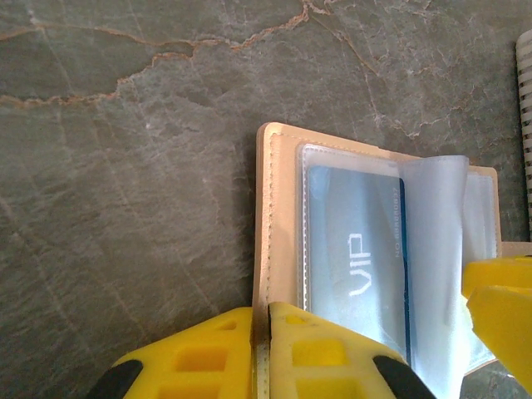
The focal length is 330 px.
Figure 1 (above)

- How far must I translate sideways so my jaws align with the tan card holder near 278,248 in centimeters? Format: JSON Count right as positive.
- {"right_cm": 0.4}
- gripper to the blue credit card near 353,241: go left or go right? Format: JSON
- {"result": "right"}
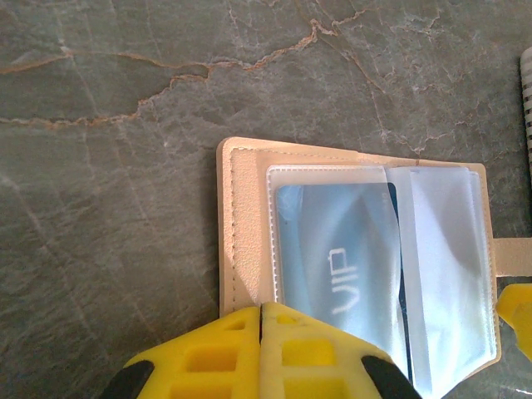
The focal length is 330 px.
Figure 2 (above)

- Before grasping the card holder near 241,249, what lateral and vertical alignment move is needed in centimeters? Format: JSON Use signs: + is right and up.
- {"right_cm": -0.7, "up_cm": 1.9}
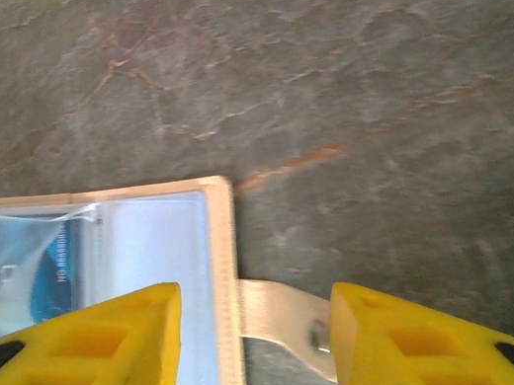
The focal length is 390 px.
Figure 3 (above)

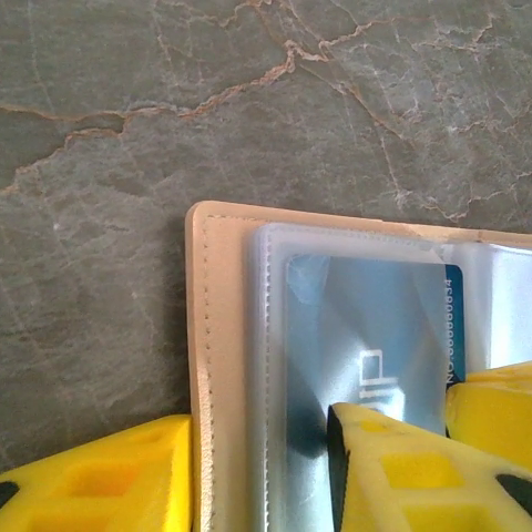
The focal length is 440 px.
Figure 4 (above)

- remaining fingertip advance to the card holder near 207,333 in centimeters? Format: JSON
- {"result_cm": 0.9}
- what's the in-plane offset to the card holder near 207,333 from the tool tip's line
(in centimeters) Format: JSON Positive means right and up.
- {"right_cm": -1.3, "up_cm": 1.8}
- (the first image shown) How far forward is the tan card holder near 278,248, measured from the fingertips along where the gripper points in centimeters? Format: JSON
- {"result_cm": 1.2}
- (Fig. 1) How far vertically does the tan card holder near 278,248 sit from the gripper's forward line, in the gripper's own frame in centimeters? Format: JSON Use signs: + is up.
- {"up_cm": 1.7}
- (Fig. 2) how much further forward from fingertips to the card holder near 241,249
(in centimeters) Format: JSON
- {"result_cm": 0.8}
